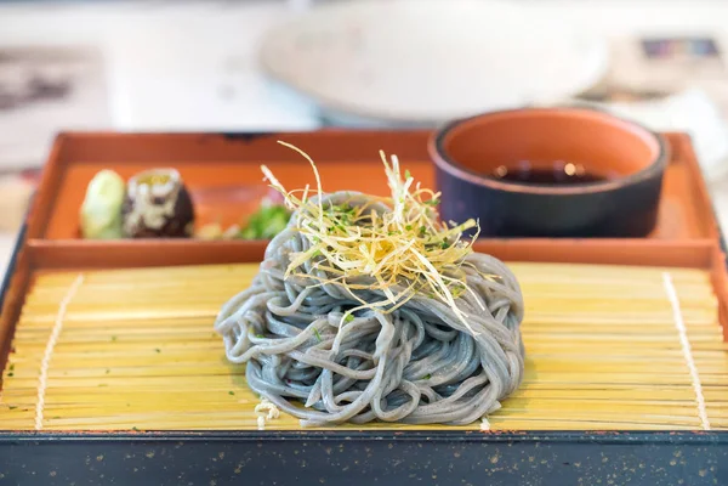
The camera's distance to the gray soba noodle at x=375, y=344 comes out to 19.1 inches.
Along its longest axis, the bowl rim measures 3.9 inches.
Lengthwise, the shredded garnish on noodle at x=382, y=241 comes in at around 3.2 inches.
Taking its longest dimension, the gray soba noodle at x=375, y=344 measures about 4.3 inches.
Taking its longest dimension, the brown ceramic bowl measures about 3.9 inches.
